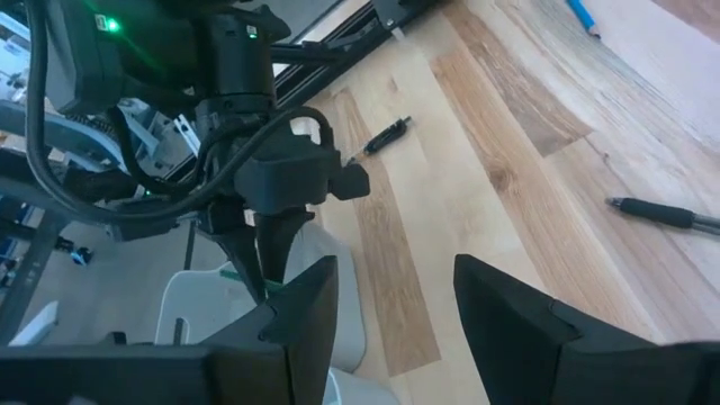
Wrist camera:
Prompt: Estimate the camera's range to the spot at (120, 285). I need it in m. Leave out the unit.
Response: 2.478

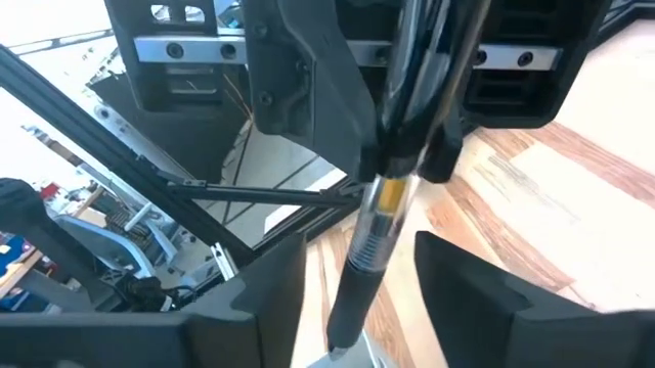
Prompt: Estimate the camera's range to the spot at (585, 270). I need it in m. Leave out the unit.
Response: 0.296

